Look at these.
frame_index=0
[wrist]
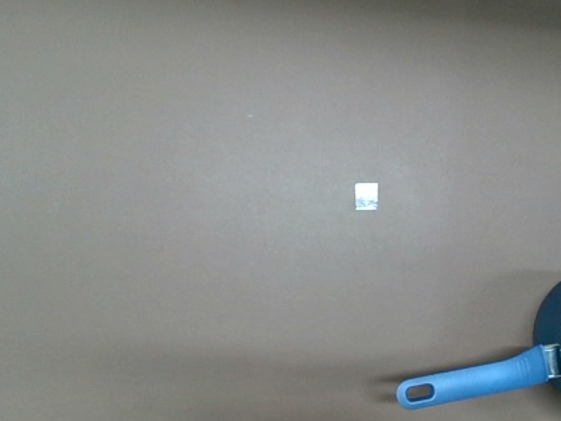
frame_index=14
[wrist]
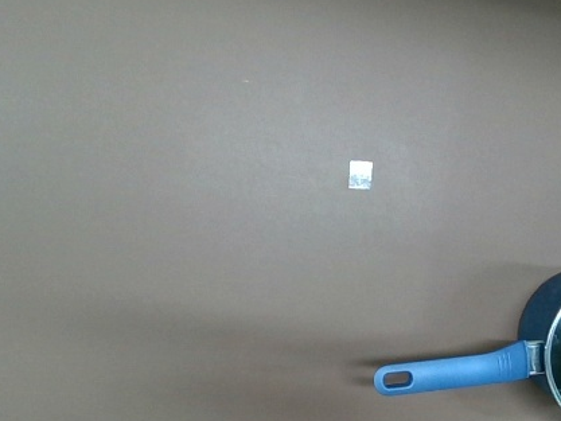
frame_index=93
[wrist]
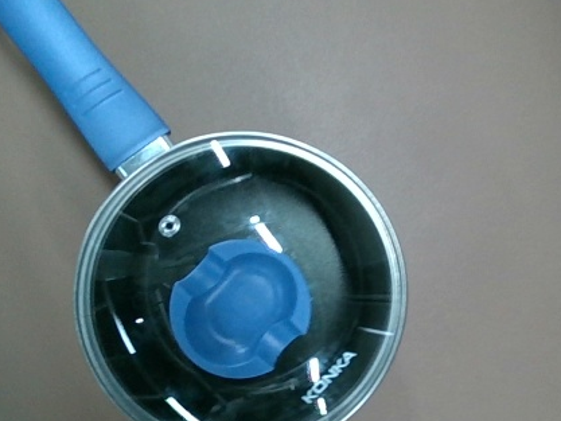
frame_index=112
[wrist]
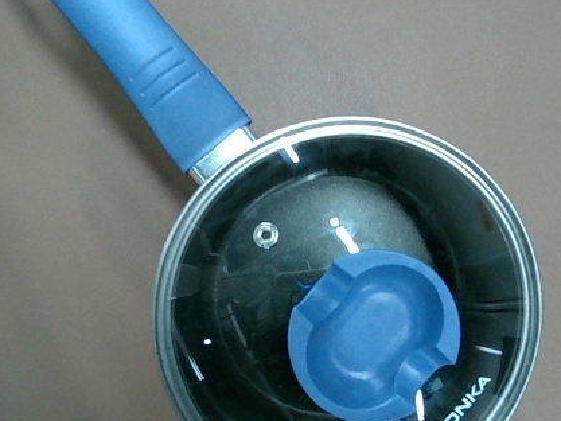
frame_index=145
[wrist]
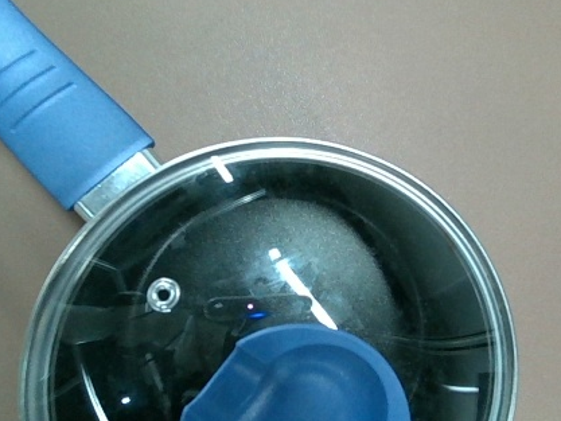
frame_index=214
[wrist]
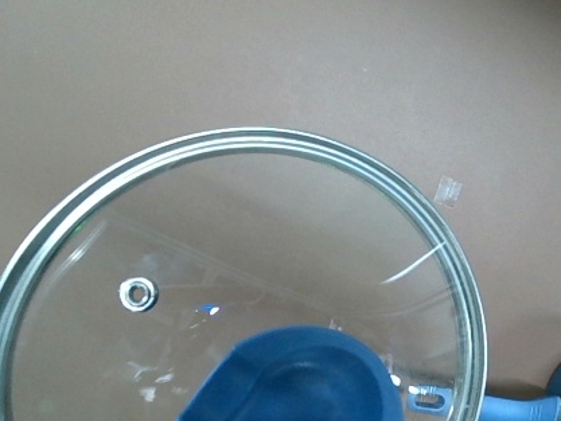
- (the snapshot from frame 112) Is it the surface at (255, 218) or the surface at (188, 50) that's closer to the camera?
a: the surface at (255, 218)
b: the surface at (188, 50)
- b
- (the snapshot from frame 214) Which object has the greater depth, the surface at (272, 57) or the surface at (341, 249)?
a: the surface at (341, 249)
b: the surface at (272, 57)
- b
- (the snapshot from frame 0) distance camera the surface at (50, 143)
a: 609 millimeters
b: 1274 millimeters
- a
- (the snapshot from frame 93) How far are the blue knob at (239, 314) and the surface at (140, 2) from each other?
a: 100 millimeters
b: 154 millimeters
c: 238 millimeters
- c
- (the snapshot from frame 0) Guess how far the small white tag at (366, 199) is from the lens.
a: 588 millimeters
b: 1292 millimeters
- a
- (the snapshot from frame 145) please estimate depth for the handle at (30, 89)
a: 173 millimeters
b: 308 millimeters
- a
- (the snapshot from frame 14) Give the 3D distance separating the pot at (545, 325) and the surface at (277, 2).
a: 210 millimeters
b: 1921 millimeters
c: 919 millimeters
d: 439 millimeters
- d
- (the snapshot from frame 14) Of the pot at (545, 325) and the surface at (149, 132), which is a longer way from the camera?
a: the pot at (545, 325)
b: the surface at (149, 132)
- b
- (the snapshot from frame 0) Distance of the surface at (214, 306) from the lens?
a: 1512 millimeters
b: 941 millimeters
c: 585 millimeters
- c
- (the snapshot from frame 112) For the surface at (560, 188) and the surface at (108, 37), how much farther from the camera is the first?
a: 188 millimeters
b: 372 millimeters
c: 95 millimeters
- c
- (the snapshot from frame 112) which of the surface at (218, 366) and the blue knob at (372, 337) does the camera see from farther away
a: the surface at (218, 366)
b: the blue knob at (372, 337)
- a
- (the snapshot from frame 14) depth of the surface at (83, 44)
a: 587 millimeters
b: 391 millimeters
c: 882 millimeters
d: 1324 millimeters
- a
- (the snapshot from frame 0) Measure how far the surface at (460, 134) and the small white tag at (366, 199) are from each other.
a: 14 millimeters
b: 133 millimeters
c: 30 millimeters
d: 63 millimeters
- b
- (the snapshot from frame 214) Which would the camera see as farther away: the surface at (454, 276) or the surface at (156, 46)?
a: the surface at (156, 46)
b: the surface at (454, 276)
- a
